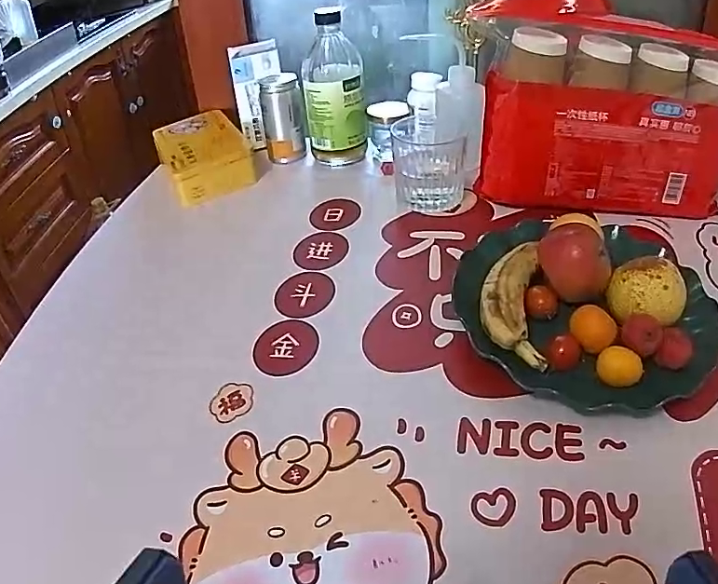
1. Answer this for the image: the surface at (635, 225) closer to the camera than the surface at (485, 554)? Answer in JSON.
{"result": false}
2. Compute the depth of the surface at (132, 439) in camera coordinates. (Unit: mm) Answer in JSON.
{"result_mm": 406}
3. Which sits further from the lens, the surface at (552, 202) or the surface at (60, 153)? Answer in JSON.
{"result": "surface at (60, 153)"}
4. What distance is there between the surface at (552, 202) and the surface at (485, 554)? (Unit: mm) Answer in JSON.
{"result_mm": 392}
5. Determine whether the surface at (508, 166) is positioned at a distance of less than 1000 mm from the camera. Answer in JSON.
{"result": true}
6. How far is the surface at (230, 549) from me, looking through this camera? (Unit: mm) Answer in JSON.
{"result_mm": 332}
